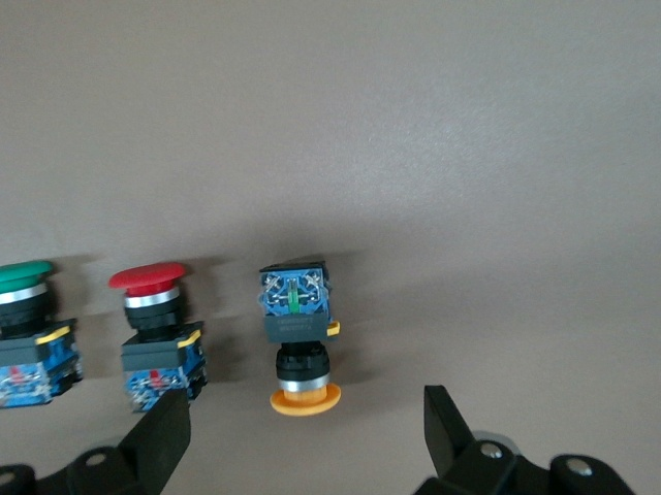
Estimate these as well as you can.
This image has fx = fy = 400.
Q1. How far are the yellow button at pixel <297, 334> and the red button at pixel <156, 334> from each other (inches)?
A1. About 3.2 inches

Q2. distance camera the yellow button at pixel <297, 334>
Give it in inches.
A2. About 8.5 inches

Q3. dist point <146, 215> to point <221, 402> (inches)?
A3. About 4.9 inches

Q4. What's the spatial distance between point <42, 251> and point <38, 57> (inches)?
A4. About 4.5 inches

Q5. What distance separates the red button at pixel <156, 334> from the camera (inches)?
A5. About 8.8 inches

